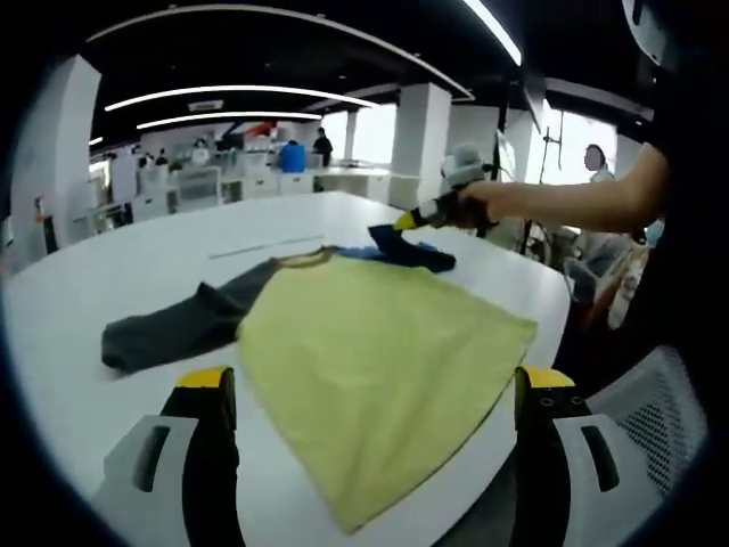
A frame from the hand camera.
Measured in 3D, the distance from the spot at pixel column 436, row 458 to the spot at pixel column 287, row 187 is 2539 mm.
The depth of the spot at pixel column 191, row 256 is 426 mm.
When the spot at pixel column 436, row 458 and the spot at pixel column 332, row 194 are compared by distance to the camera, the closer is the spot at pixel column 436, row 458.
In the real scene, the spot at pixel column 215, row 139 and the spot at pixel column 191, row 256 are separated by 6608 mm, point to point.
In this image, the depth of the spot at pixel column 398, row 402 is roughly 205 mm.
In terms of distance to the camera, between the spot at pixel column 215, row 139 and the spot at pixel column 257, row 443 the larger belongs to the spot at pixel column 215, row 139.
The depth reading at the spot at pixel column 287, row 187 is 2287 mm.
